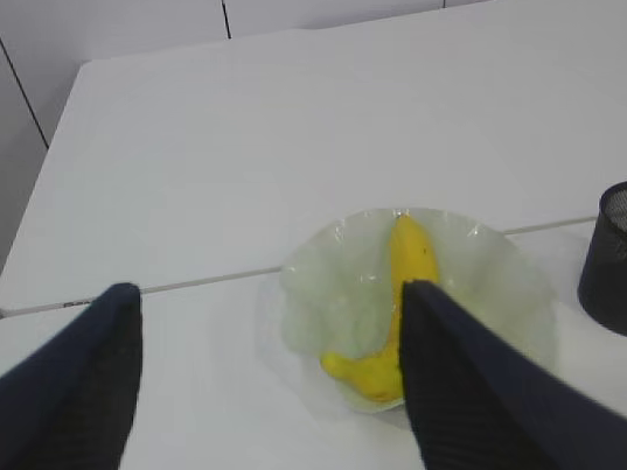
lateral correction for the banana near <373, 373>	right
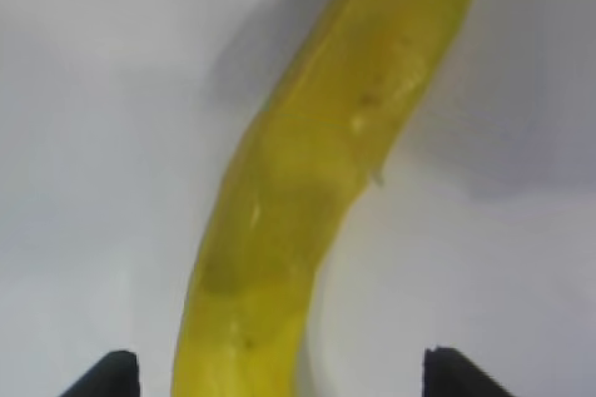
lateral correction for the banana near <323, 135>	right
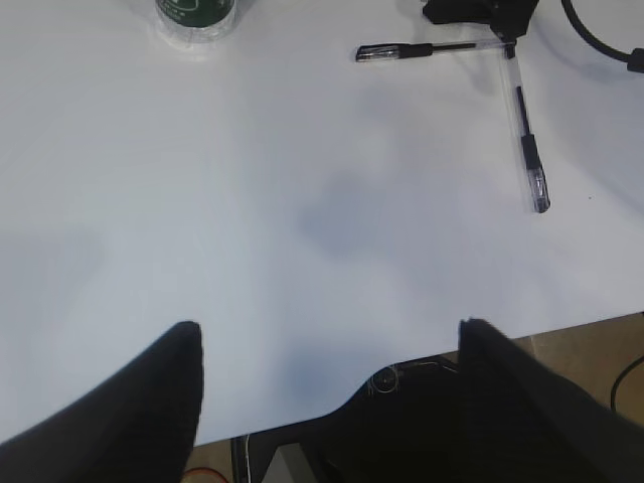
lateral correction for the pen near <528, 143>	right
